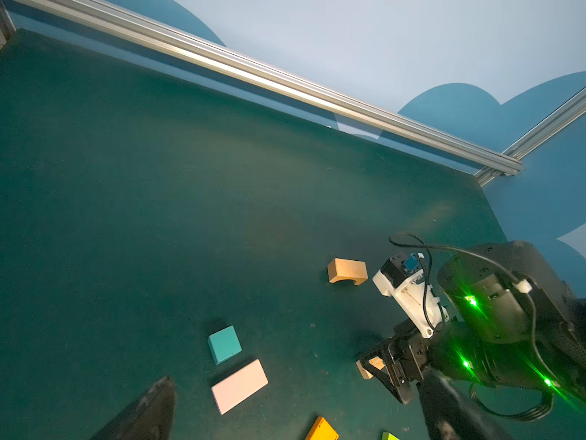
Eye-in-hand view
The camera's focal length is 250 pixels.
| the spot at pixel (527, 257) camera depth (centimeters) | 18.1 |
| depth of the spot at pixel (445, 282) (centimeters) | 21.4 |
| greater camera distance (the spot at pixel (91, 367), the spot at pixel (503, 216)) | spot at pixel (503, 216) |
| nearest to cam (the spot at pixel (294, 407)|the spot at pixel (138, 380)) | spot at pixel (138, 380) |
| the spot at pixel (315, 22) depth (from camera) (centimeters) | 47.4 |
